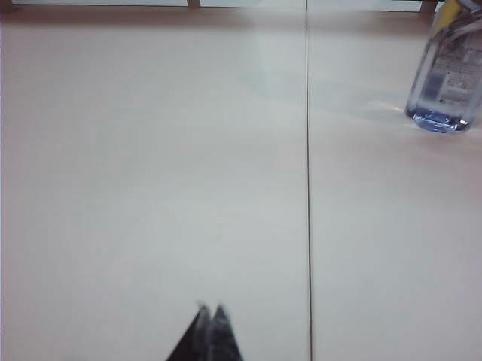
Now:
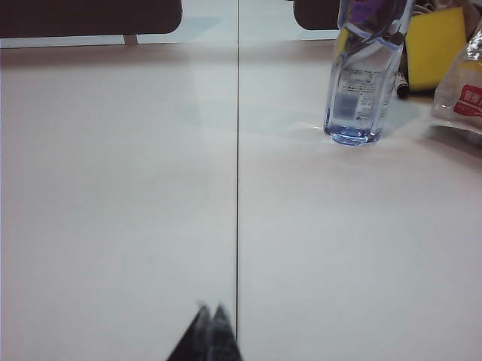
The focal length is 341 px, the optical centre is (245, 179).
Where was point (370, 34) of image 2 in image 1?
[478, 6]
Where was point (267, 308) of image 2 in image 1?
[344, 306]
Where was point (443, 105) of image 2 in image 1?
out of view
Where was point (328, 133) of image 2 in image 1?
[411, 116]
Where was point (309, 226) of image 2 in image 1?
[390, 220]
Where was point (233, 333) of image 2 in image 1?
[308, 329]
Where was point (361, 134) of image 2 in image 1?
[449, 121]
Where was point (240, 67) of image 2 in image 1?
[310, 36]
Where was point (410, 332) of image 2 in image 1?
out of view
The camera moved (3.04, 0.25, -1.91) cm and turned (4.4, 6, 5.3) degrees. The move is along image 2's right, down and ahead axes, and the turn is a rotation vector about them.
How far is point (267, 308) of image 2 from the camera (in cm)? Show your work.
Match in image 1: (344, 306)
Lens distortion: small
Without the rotation = (344, 306) rotated by (-4.4, -6, -5.3) degrees = (321, 325)
Parallax in x = 321 - 267 = 54 px
Pixels from centre = 321 - 245 = 76 px
Depth = (focal length × move right - pixels from centre × move ahead) / parallax = (341 × 3.04 - 76 × (-1.91)) / 54 = (1036.64 - (-145.16)) / 54 = 1181.8 / 54 = 21.9 cm
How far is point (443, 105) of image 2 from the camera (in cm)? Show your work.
Match in image 1: out of view, so can't triangulate
Depth ≈ 36.4 cm
